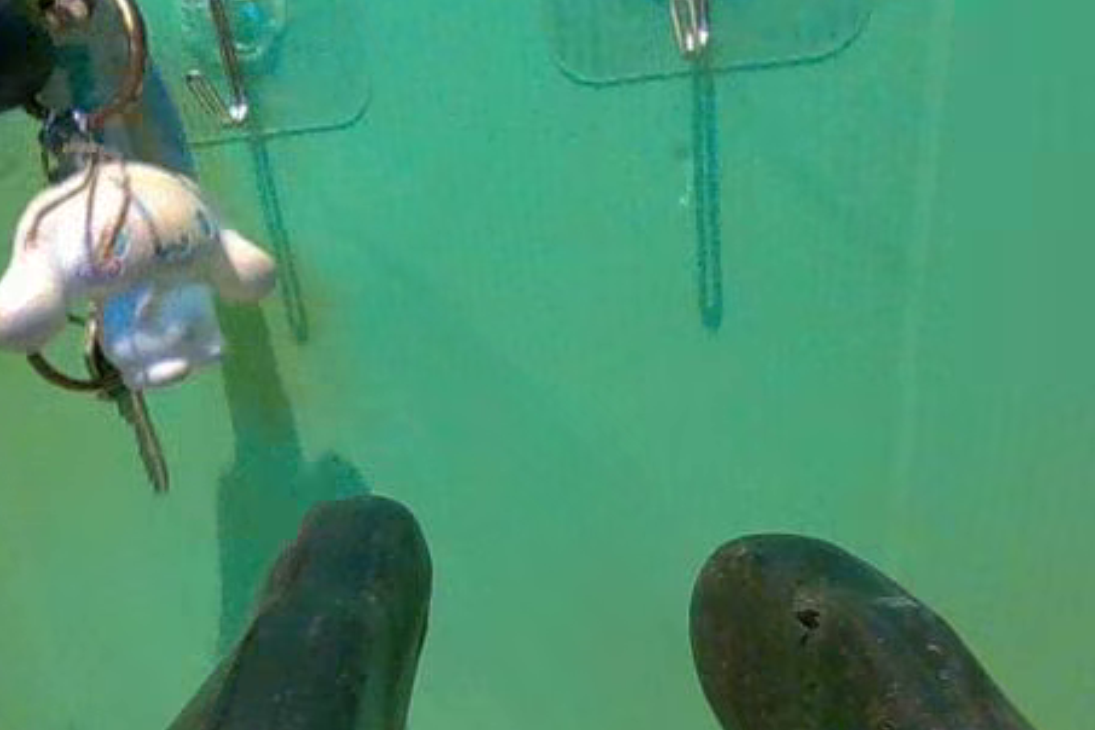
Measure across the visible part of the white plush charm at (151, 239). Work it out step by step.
True span ~ 3.2 cm
Edges: (102, 348), (181, 177)
Apparent span = sqrt((181 - 102)**2 + (348 - 177)**2) = 188 px
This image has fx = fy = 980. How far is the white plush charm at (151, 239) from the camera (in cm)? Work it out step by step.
Depth = focal length * true span / apparent span = 980 * 3.2 / 188 = 16.7 cm
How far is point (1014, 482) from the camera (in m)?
0.181
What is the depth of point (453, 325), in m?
0.198
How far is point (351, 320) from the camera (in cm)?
20.4
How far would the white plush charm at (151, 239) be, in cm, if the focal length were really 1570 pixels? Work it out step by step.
Depth = focal length * true span / apparent span = 1570 * 3.2 / 188 = 26.7 cm
